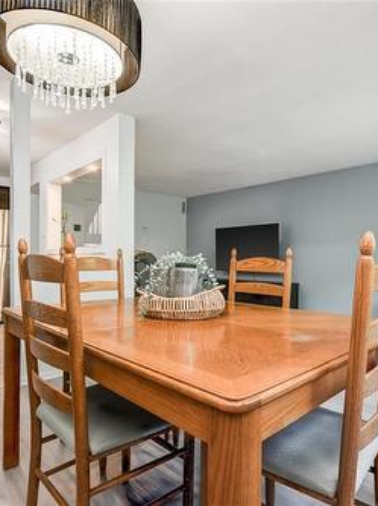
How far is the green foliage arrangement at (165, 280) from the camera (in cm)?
153.4
